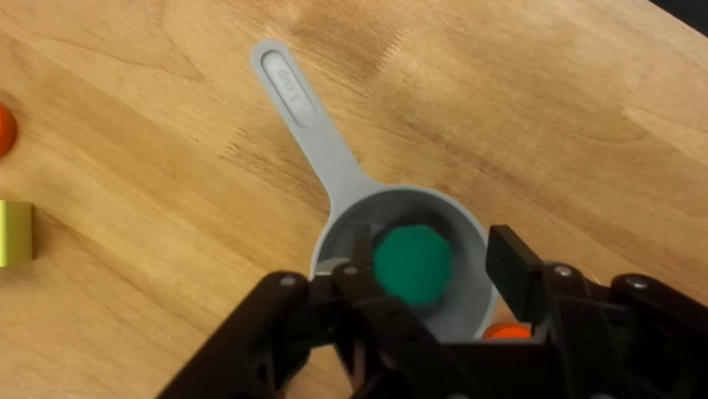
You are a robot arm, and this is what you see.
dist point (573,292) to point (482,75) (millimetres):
172
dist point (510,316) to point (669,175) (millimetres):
132
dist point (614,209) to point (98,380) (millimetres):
321
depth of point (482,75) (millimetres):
248
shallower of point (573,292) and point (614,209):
point (573,292)
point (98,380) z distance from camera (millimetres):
233
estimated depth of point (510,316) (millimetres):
244
